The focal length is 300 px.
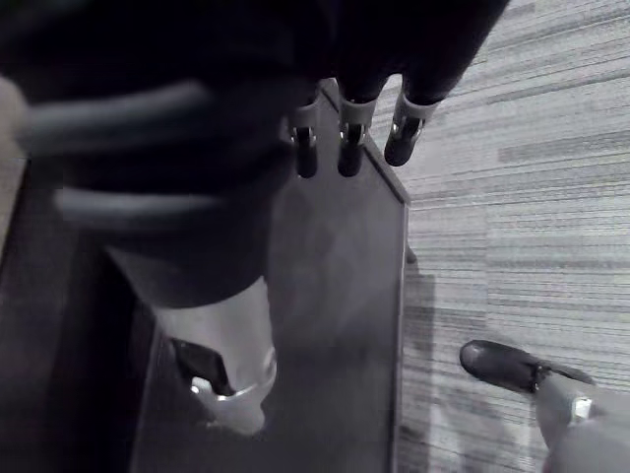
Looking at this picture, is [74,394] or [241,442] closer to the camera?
[74,394]

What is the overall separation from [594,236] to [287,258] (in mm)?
617

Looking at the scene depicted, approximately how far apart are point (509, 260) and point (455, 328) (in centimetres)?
16.7

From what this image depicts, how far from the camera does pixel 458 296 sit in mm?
608

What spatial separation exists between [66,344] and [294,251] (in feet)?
0.44

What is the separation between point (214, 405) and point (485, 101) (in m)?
0.82

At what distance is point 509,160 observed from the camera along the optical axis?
619mm

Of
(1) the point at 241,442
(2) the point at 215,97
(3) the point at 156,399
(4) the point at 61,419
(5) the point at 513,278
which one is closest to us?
(2) the point at 215,97

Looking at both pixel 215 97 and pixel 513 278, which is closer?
pixel 215 97

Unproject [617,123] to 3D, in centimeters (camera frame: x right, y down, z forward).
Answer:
(57.3, -22.7, 53.7)

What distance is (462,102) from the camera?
0.70 m

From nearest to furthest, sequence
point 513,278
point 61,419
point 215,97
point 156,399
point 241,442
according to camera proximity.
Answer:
point 215,97
point 61,419
point 156,399
point 241,442
point 513,278

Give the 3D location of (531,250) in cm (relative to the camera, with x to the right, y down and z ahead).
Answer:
(42.2, 0.7, 56.1)

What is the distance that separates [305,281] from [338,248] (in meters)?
0.06

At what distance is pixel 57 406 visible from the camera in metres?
0.06

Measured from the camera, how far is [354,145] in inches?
5.94

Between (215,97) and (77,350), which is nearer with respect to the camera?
(215,97)

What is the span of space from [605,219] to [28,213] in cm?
73.8

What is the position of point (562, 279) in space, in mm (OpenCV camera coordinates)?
(453, 57, 527)

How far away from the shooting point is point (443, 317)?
613mm

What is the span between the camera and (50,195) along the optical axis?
0.240ft

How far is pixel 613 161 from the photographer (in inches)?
20.78

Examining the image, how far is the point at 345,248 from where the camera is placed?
0.803 feet
